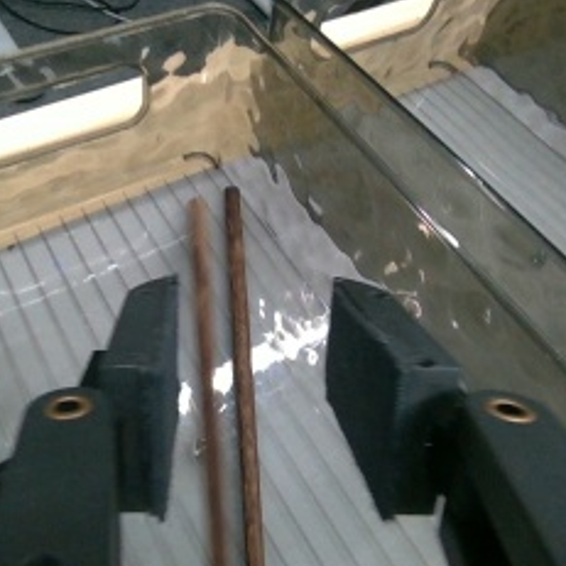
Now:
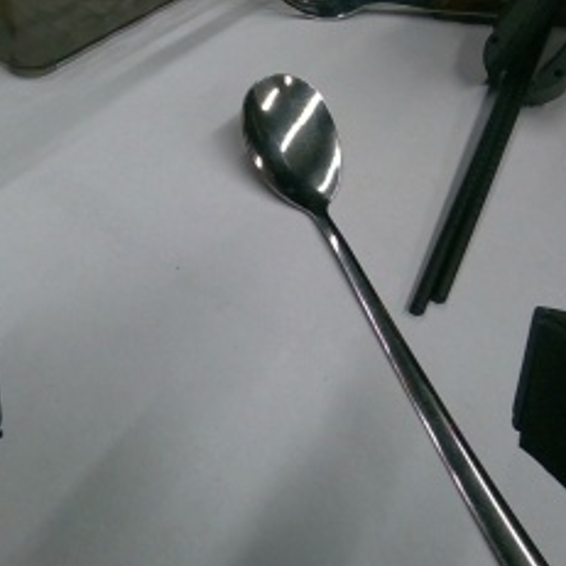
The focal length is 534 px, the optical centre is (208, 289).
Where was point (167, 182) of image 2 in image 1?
out of view
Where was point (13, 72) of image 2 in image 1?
out of view
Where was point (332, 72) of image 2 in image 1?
out of view
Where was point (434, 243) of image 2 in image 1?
out of view
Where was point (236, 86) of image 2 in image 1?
out of view
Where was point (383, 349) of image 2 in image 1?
out of view
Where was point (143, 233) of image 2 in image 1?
out of view
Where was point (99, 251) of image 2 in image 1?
out of view
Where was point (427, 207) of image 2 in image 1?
out of view
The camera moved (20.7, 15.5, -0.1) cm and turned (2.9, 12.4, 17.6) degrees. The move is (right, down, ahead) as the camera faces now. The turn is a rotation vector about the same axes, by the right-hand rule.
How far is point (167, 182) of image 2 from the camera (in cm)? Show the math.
Same point in image 1: out of view, so can't triangulate
Depth by eye ≈ 18.2 cm
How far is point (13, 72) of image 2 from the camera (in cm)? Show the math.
Same point in image 1: out of view, so can't triangulate
Depth by eye ≈ 20.7 cm
